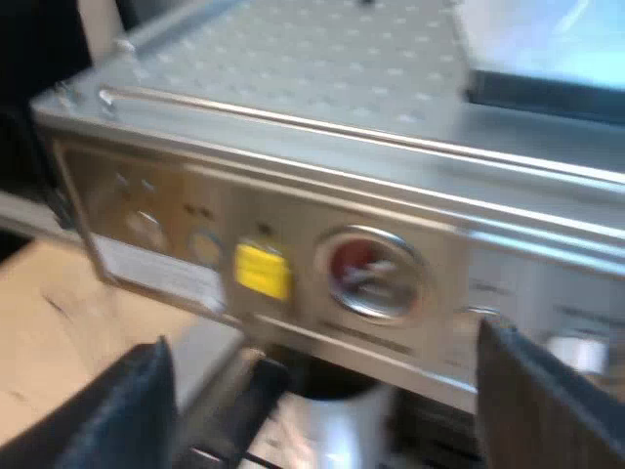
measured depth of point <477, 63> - 224 mm
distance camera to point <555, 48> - 219 mm
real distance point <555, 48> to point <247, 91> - 129 mm
